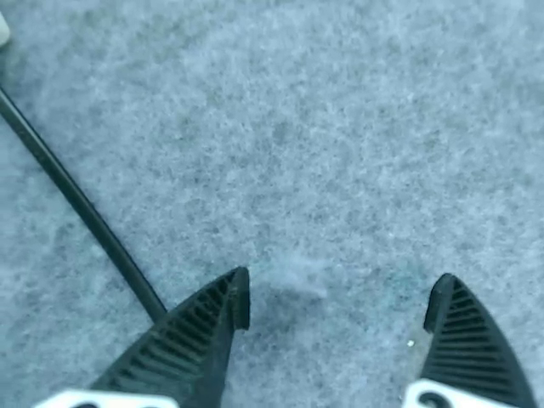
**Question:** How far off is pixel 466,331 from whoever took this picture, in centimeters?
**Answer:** 9.2

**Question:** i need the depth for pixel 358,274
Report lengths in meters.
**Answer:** 0.123

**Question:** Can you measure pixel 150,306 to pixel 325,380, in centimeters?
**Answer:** 6.1

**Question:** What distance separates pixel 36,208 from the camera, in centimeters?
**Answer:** 12.5

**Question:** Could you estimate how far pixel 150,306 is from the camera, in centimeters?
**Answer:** 12.1

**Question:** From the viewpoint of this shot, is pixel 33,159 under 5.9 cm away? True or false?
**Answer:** false

